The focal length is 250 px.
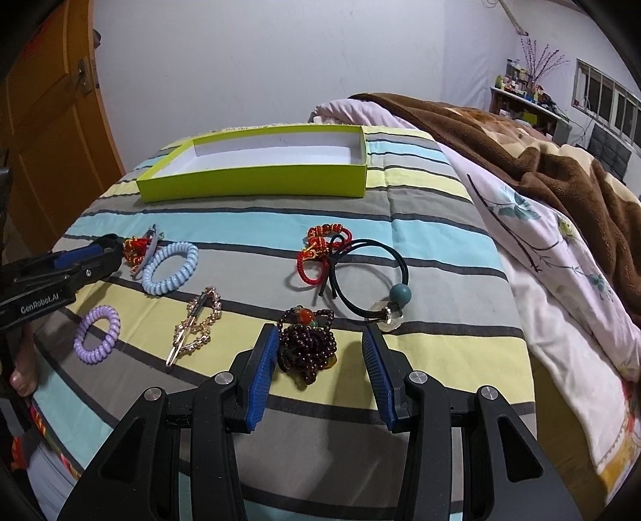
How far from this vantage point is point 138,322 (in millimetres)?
140

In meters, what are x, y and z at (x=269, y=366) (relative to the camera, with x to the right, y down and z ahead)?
(-0.021, 0.041, 0.098)

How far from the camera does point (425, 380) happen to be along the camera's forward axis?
7.4 centimetres

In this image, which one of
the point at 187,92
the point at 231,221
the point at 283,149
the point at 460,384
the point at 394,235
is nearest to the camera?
the point at 460,384

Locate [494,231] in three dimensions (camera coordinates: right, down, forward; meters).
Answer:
(0.290, -0.061, 0.328)

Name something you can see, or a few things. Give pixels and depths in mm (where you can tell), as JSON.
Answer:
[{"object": "empty lime-green box", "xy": [257, 182], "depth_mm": 225}, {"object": "dark bead bracelet", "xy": [309, 347]}, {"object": "gold clip", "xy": [196, 325], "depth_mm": 140}, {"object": "brown blanket", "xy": [521, 160]}, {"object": "teal bead", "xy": [400, 294], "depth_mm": 137}, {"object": "purple coil tie", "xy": [96, 335]}]

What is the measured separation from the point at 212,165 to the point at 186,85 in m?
1.086

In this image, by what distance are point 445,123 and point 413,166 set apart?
1.317 feet

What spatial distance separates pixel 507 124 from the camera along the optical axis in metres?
0.684

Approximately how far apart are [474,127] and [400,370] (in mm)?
742

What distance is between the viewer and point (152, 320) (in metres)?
0.142

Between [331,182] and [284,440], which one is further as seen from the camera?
[331,182]

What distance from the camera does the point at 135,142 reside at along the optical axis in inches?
36.91

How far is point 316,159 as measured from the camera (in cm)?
29.1

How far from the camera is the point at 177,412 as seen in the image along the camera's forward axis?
6.1 centimetres

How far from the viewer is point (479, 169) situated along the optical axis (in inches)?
14.16

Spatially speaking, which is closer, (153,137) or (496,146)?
(496,146)

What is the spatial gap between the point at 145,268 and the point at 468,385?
0.800ft
